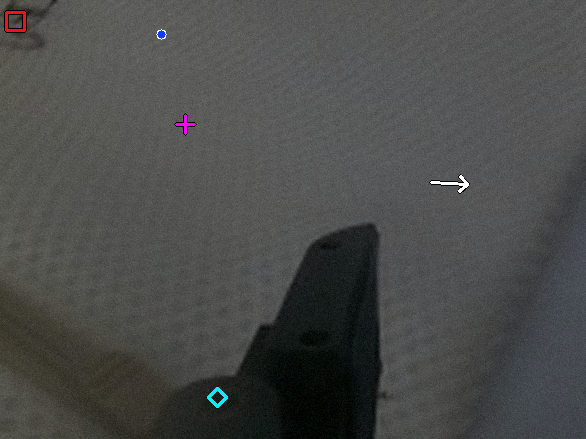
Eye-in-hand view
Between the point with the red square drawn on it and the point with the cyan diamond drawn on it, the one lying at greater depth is the point with the red square drawn on it.
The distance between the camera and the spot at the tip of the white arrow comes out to 17 cm.
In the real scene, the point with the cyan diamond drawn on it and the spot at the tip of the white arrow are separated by 11 cm, point to point.
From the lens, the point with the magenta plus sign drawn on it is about 21 cm away.
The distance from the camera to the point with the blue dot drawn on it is 24 cm.
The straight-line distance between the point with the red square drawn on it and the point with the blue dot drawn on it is 6 cm.
